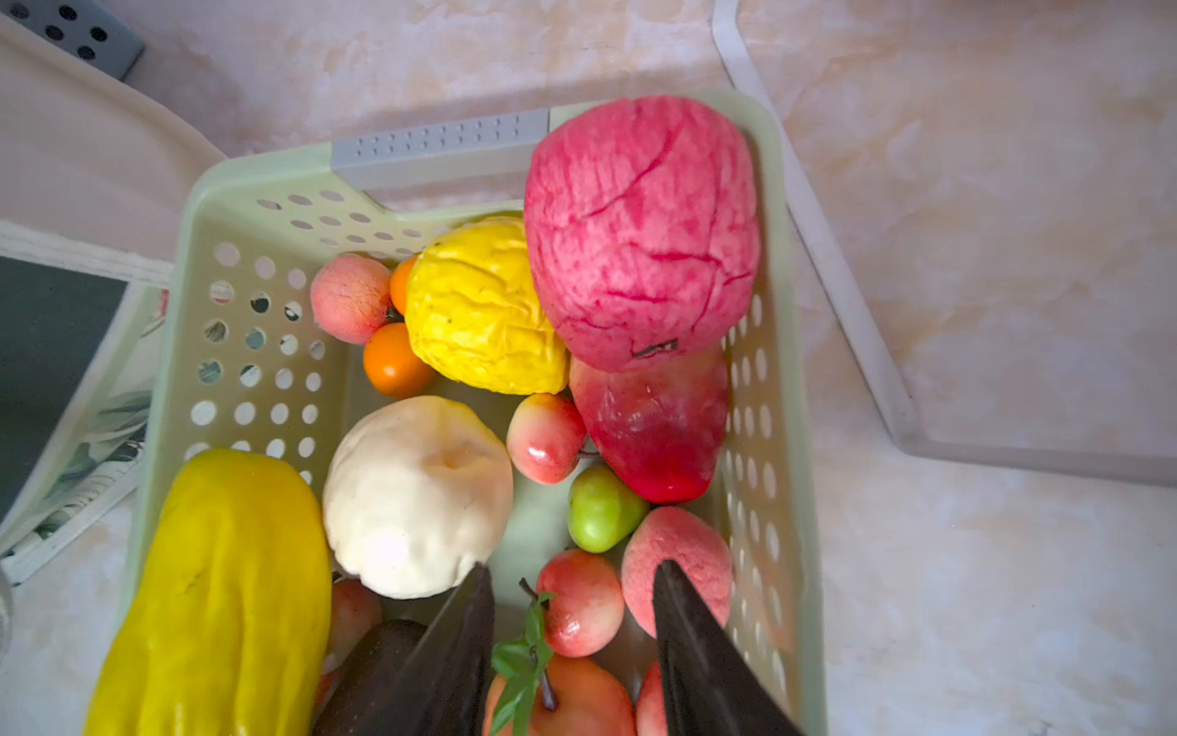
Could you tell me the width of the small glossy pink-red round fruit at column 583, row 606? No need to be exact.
3 centimetres.
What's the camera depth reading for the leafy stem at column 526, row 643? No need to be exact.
14 centimetres.
